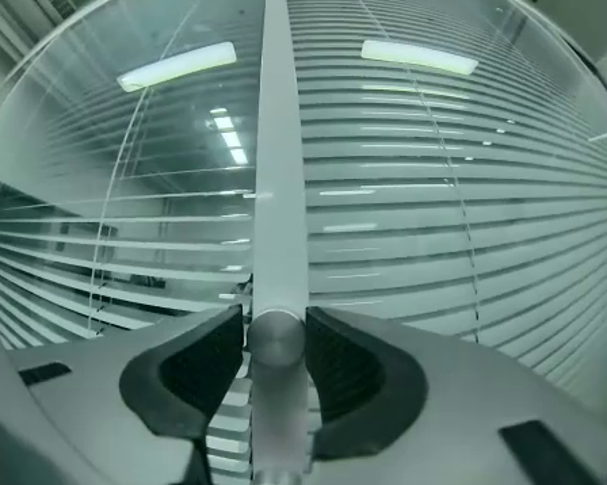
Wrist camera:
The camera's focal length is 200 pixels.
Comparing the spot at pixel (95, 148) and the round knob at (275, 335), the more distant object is the spot at pixel (95, 148).
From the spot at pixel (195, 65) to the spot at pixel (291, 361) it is 31 cm.
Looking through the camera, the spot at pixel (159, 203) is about 14 cm away.
